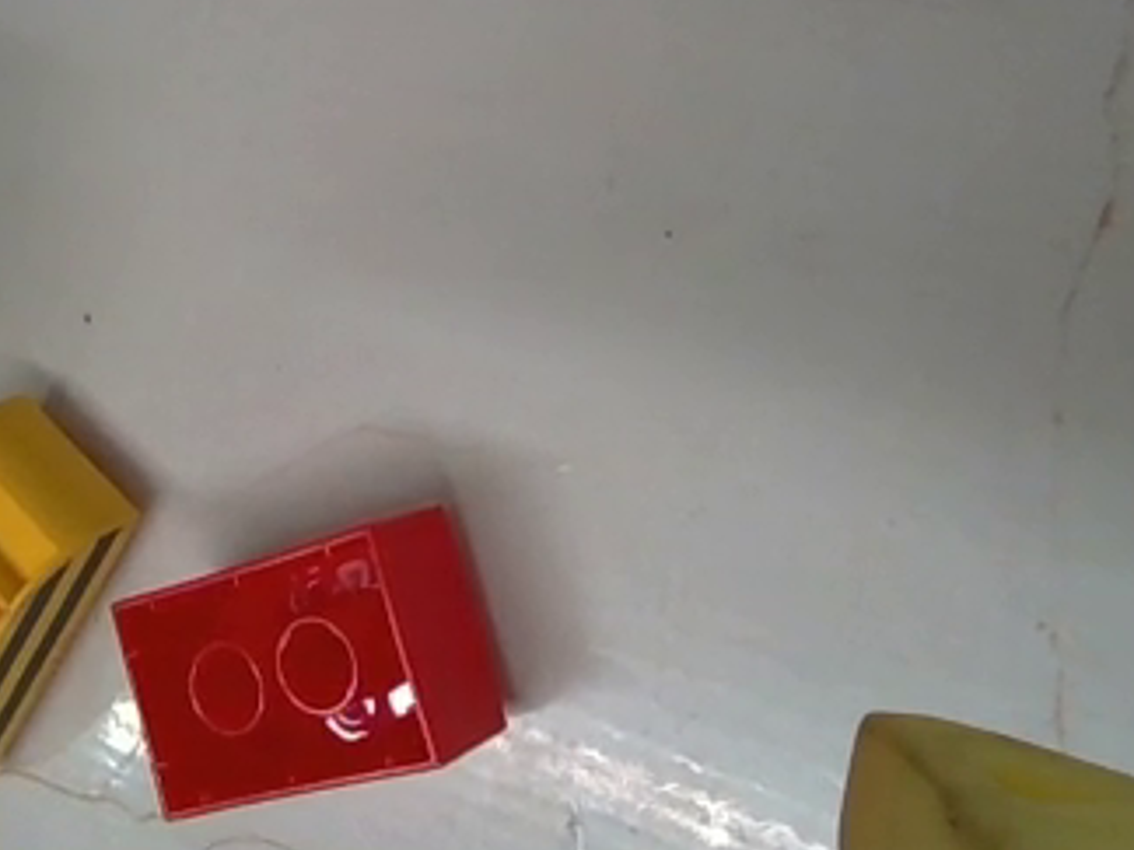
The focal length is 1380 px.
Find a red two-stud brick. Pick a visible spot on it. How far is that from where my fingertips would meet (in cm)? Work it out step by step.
Where the fingertips would meet: pixel (415, 778), depth ≈ 9.4 cm
Red two-stud brick: pixel (327, 662), depth ≈ 18.2 cm
Ahead = object depth - fingertip depth = 18.2 - 9.4 = 8.8 cm
Right of the fingertips ≈ -1.0 cm
Down from the fingertips ≈ 1.6 cm
Total distance = √(ahead² + right² + down²) = √(8.8² + (-1.0)² + 1.6²) = 9.0 cm
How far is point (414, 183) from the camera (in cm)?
20.0
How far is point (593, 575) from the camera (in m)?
0.185
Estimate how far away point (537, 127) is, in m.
0.190
